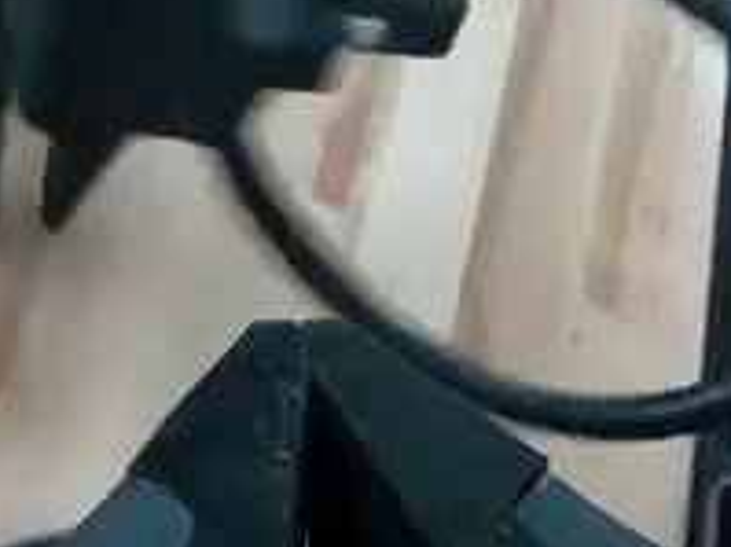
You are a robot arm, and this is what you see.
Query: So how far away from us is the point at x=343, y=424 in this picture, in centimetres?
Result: 8.7 centimetres.
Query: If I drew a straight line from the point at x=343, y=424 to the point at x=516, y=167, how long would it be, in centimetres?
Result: 33.3 centimetres.
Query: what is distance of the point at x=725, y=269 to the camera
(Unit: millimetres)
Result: 449 millimetres.
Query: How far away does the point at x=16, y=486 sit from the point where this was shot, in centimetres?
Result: 29.3 centimetres.
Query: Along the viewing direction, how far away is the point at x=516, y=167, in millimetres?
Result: 413 millimetres.
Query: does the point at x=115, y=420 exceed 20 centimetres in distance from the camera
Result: Yes.
